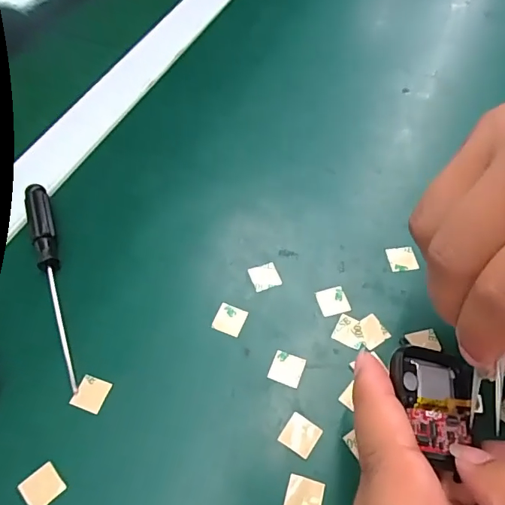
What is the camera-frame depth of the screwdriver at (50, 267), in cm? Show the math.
Opposite edges: (33, 183), (75, 393)
Physical size across the line of sight ≈ 11.8 cm
Apparent size = √((75 - 33)² + (393 - 183)²) = 214 px
Focal length ≈ 460 px
Depth = focal length · physical size / apparent size = 460 · 11.8 / 214 = 25.4 cm
